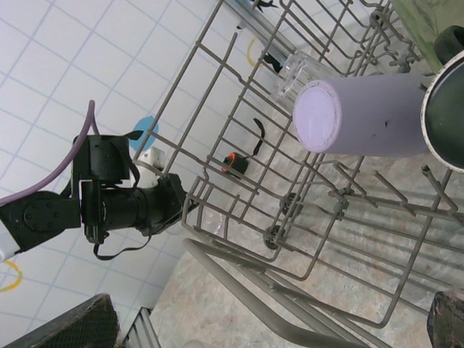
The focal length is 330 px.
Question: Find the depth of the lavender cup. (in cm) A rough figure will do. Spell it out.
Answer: Twenty-six centimetres

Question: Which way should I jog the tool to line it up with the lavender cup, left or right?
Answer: Right

